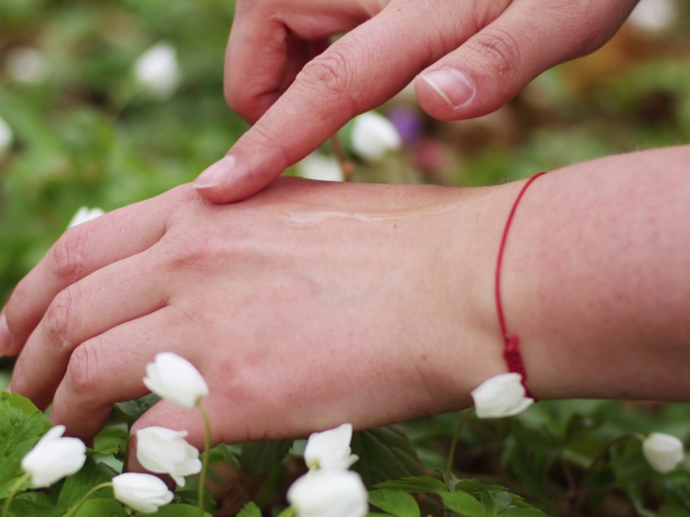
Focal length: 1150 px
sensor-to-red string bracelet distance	0.30 m
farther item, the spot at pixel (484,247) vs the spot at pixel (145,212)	the spot at pixel (145,212)
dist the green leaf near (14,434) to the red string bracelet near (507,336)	0.14 m
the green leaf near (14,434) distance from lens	0.32 m
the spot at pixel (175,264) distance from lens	0.34 m
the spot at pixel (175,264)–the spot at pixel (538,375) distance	0.11 m
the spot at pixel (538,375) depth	0.30 m
